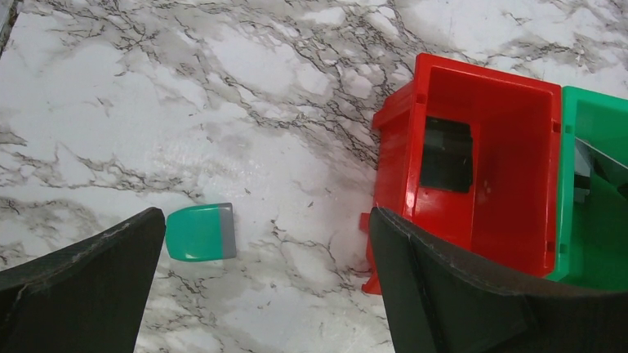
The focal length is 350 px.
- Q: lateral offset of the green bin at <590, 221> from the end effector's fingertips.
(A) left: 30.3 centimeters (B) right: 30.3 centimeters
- (B) right: 30.3 centimeters
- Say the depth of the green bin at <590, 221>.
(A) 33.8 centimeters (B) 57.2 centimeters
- (A) 33.8 centimeters
